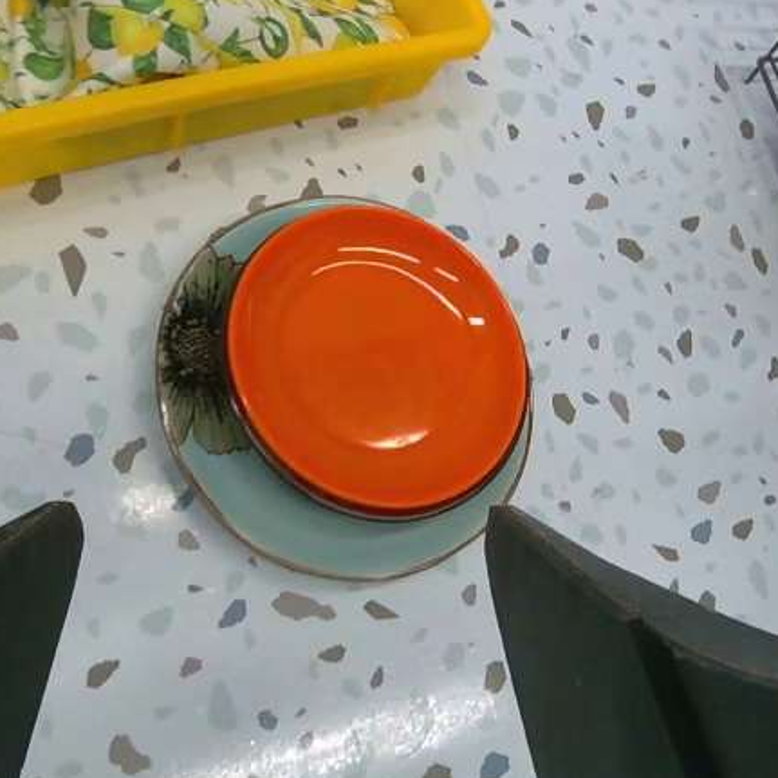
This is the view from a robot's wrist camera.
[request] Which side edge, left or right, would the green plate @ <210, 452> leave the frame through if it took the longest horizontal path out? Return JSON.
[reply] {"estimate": "right"}
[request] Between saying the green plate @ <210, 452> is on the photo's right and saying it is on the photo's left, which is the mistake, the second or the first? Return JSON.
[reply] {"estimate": "the first"}
